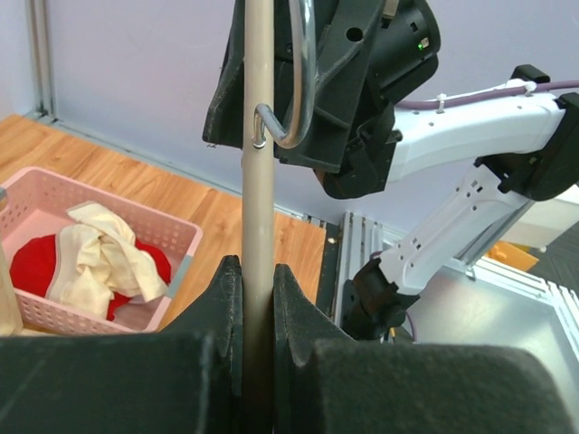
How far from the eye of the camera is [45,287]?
1.619 feet

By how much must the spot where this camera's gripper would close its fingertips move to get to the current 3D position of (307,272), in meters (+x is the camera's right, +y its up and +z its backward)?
(0.042, -0.083, -0.578)

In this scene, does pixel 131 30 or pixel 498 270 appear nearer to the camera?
pixel 131 30

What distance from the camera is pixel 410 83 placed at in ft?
0.984

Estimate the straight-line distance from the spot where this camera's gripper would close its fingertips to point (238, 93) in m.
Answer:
0.070

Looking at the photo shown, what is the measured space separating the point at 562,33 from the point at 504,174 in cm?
34.9

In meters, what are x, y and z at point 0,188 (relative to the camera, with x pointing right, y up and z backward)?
(-0.413, 0.041, -0.529)

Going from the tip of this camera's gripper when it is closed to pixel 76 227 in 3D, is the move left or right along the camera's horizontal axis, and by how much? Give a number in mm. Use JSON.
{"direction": "left", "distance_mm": 279}

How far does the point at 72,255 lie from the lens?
1.620ft

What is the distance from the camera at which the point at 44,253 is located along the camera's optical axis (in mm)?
520

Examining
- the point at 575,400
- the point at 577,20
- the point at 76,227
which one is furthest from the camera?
the point at 575,400

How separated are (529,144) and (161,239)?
0.510 m

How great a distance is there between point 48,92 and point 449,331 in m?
0.964

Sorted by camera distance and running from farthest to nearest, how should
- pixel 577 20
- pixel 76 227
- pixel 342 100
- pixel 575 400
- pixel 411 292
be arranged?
1. pixel 575 400
2. pixel 577 20
3. pixel 411 292
4. pixel 76 227
5. pixel 342 100

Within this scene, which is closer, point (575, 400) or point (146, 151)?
point (575, 400)

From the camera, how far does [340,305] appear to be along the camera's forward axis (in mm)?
680

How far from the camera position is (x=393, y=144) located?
0.327 metres

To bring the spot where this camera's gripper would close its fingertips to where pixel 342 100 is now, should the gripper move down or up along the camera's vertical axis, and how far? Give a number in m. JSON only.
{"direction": "up", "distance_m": 0.077}

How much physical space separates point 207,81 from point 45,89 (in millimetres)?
373

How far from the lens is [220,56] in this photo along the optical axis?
74.1 centimetres

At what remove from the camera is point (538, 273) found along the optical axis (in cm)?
237.6

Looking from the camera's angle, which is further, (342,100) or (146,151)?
(146,151)

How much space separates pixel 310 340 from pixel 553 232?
7.240 ft

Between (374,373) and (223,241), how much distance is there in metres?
0.693

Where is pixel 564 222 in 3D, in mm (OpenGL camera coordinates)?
(1269, -27, -1867)

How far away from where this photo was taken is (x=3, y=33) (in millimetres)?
676

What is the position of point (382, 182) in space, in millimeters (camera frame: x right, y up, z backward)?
(81, 30, -348)
